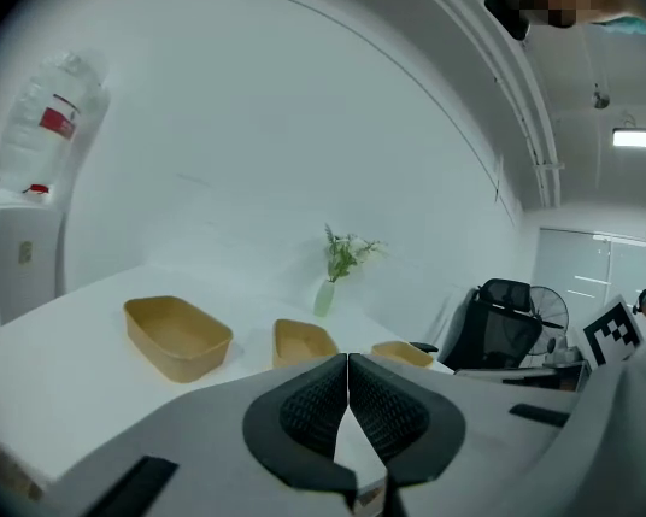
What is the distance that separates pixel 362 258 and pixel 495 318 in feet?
3.774

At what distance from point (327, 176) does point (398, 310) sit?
0.776m

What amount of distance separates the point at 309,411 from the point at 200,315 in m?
0.316

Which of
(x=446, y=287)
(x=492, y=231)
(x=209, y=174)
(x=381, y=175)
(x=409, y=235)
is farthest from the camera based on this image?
(x=492, y=231)

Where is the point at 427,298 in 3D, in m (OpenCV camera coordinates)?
(0.663, 0.253, 1.031)

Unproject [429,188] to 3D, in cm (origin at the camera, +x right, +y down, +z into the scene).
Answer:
(61.7, -42.3, 93.0)

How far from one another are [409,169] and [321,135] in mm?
502

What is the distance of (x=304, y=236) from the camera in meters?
0.698

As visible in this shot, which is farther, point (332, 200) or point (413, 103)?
point (413, 103)

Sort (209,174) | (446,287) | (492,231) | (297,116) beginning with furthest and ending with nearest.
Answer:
1. (492,231)
2. (446,287)
3. (297,116)
4. (209,174)

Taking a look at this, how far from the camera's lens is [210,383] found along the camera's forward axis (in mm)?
195

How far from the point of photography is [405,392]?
58 mm

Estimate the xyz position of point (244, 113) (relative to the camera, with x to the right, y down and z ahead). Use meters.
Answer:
(-0.299, -0.526, 0.554)

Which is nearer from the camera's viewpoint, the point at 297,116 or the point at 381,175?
the point at 297,116

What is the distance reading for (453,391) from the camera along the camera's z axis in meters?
0.052

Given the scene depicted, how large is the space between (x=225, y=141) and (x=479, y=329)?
173.5 cm

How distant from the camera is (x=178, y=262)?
21.54 inches

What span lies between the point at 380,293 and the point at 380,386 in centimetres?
84.5

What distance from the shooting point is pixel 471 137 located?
109.8 centimetres

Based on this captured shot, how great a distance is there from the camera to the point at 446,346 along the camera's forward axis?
1248mm

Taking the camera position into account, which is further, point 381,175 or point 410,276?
point 410,276

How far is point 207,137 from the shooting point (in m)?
0.527

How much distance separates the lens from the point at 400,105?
0.793 metres
